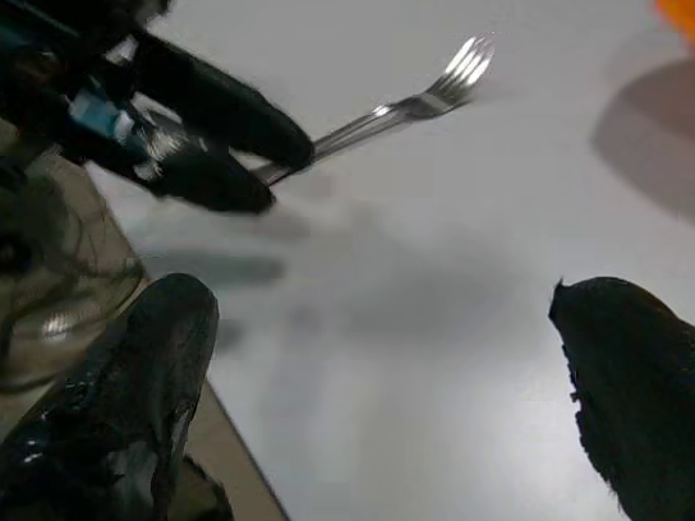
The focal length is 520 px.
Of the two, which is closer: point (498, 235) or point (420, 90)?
point (498, 235)

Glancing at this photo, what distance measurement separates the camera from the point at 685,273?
204mm

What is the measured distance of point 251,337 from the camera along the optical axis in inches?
7.92

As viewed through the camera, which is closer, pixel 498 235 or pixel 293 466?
pixel 293 466

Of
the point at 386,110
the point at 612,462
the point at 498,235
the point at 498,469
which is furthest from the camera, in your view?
the point at 386,110

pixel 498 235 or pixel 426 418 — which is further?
pixel 498 235

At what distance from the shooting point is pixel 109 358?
0.069 metres

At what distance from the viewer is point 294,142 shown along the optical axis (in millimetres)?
221

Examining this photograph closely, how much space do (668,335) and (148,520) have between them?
0.246 feet

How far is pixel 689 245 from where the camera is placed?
0.214 meters

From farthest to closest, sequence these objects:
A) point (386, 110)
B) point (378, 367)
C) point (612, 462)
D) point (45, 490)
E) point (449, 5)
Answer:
point (449, 5)
point (386, 110)
point (378, 367)
point (612, 462)
point (45, 490)

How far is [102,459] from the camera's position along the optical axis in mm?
60

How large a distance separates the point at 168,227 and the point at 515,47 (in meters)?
0.247

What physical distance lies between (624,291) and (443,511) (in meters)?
0.099

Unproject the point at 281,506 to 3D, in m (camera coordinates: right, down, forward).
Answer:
(-0.020, 0.076, 0.162)

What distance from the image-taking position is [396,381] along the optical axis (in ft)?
0.607

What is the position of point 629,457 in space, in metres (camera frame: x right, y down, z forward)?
(0.041, 0.029, 0.075)

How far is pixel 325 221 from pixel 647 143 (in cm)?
16.9

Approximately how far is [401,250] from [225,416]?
9.9cm

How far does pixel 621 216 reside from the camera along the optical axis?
0.228 m

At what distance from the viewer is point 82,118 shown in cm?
16.1

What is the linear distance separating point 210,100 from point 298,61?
0.508ft

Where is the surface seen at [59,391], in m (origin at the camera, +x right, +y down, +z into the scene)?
(-0.036, 0.016, 0.064)
